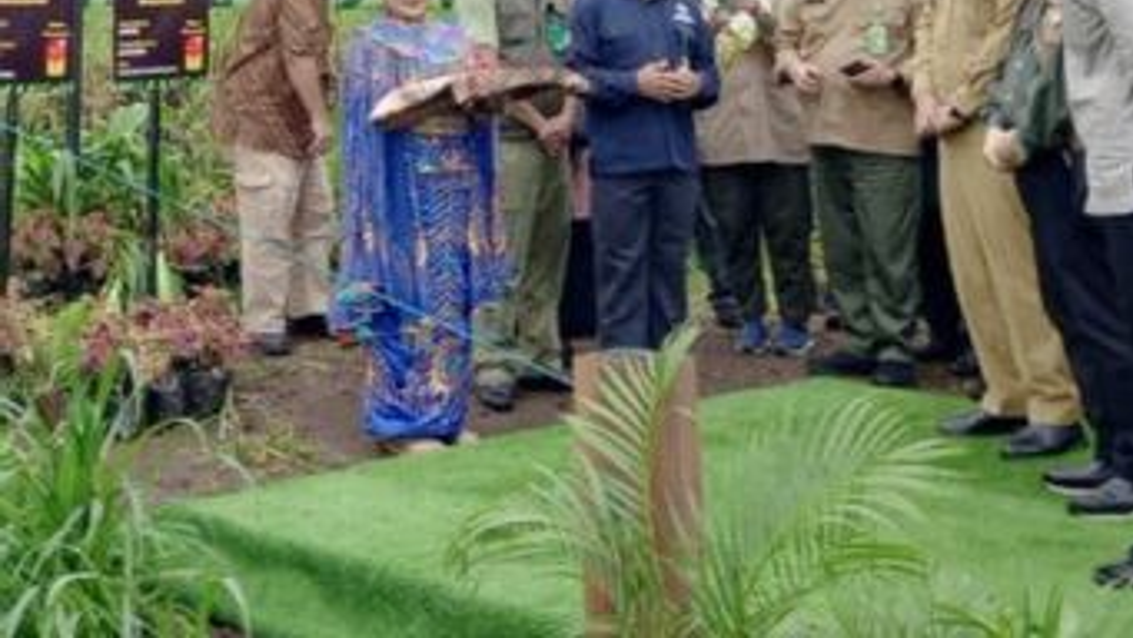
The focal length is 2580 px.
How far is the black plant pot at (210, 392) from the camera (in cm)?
746.9
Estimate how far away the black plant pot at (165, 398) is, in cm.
734.4
